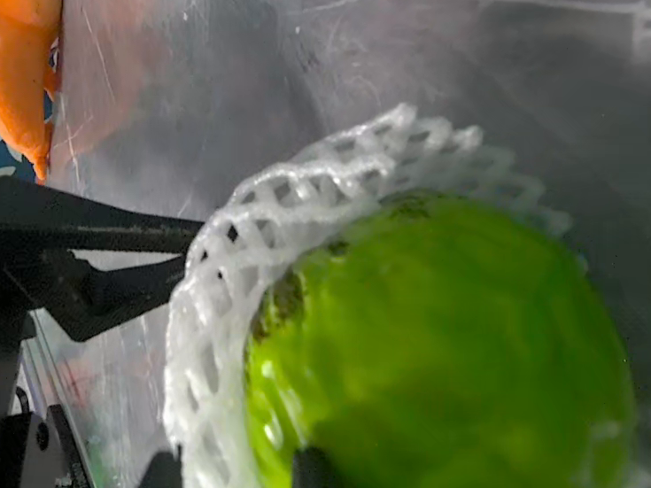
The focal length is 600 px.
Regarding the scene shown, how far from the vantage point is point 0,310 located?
17.3 cm

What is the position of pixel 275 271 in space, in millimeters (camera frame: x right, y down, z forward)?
(-10, 4, 115)

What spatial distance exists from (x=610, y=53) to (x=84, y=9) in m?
0.43

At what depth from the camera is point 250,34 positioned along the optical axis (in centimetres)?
25.0

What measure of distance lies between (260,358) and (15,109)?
0.50m

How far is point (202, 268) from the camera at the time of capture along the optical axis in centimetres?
11.8

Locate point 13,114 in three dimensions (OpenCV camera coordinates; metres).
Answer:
(-0.291, -0.111, 0.508)

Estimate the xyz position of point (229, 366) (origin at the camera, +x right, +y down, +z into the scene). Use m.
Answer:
(-0.019, 0.021, 0.118)

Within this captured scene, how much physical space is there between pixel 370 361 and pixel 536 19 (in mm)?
97

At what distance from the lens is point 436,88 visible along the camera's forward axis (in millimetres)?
174

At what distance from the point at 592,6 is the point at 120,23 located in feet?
1.08

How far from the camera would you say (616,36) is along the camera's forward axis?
0.14 m

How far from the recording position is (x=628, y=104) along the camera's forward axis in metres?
0.14

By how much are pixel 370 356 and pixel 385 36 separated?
12.1 centimetres

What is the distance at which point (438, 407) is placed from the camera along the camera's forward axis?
0.09m

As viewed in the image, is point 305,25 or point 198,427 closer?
point 198,427

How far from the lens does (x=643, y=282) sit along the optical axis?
138 mm

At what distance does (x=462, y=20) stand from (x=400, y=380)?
10.7cm

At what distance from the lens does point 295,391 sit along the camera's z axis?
10.0 centimetres
